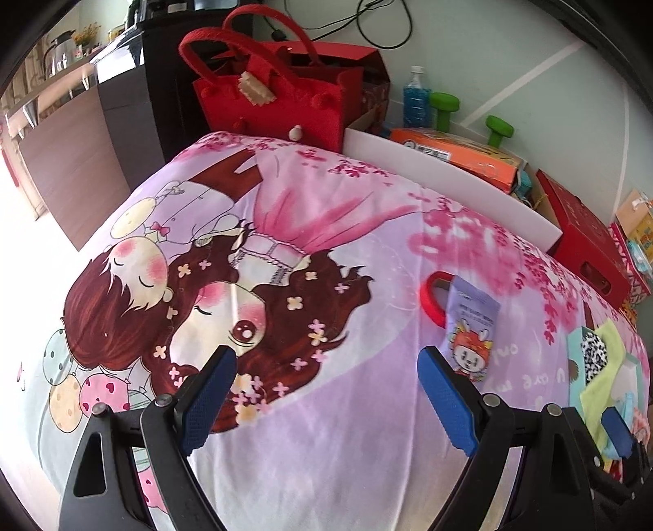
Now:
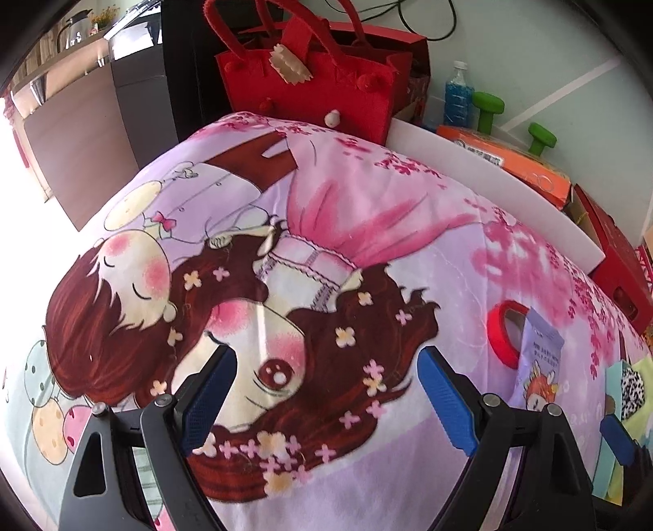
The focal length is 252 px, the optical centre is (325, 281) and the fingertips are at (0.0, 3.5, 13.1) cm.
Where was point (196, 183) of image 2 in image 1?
[183, 198]
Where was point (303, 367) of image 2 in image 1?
[263, 325]
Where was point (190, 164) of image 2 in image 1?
[177, 182]
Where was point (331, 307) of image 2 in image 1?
[284, 283]
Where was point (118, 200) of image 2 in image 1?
[120, 214]
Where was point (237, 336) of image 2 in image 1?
[217, 307]
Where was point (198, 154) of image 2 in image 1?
[183, 173]
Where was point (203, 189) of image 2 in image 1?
[189, 202]
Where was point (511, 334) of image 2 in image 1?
[439, 298]
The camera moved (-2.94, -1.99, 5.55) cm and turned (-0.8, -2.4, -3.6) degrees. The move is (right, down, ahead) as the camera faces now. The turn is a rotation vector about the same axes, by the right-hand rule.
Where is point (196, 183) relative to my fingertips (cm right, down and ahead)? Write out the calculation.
Match in image 1: (183, 198)
Lens distortion: too large to triangulate
Estimated depth: about 19.3 cm
Right of the camera: about -11.7 cm
Down from the camera: about -8.8 cm
From the fingertips = (right, down, depth) - fingertips = (-11.7, -8.8, 19.3) - (0.0, 3.5, 13.1) = (-11.7, -12.3, 6.2) cm
Would the fingertips close on that exact spot? no
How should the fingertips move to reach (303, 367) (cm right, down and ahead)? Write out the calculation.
Match in image 1: (263, 325)
Lens distortion: small
With the camera's turn undone = (263, 325) rotated by (0.8, 2.4, 3.6) degrees = (272, 317)
Shift in y = 317 - 367 = -50 px
Pixels from centre = 317 - 281 = 36 px
Depth = (focal length * move down - pixels from centre * move ahead) / shift = (252 * (-1.99) - 36 * 5.55) / (-50) = (-501.48 - 199.8) / (-50) = -701.28 / (-50) = 14.0 cm
Right of the camera: about -1.3 cm
Down from the camera: about 5.0 cm
From the fingertips = (right, down, depth) - fingertips = (-1.3, 5.0, 14.0) - (0.0, 3.5, 13.1) = (-1.3, 1.5, 0.9) cm
Would the fingertips close on that exact spot? maybe
